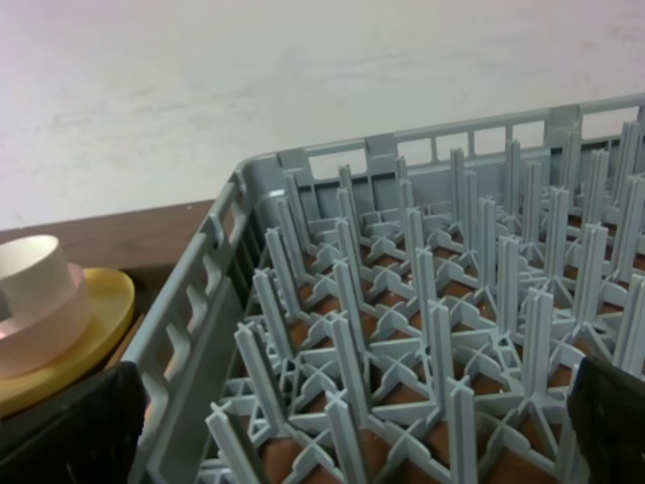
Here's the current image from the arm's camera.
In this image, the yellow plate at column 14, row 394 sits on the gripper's left.
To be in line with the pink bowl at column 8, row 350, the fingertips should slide 27.2 cm to the left.
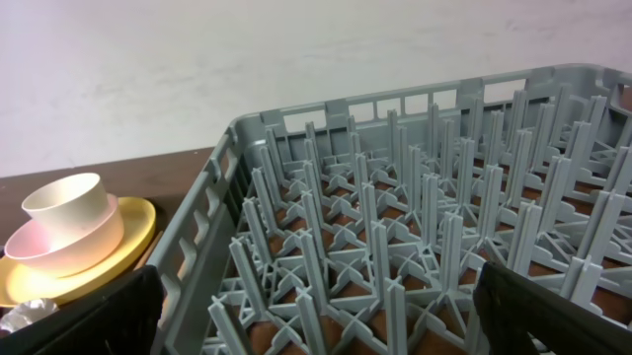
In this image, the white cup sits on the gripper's left.
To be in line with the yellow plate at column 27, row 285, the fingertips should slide 32.7 cm to the left.
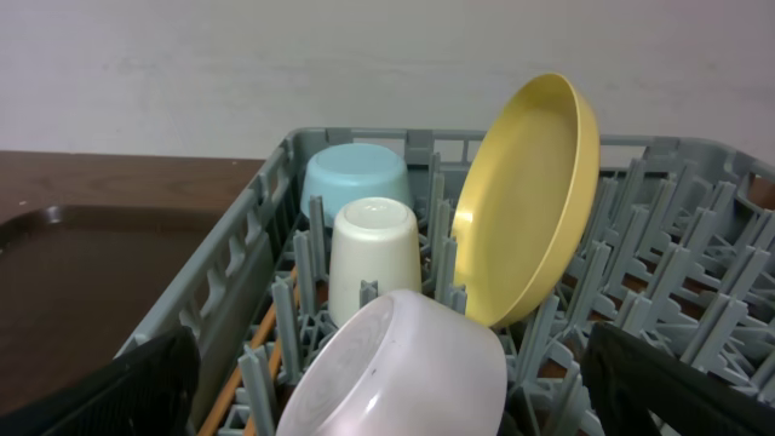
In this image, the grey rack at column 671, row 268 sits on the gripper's right.
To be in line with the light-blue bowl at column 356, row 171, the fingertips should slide 2.7 cm to the left.
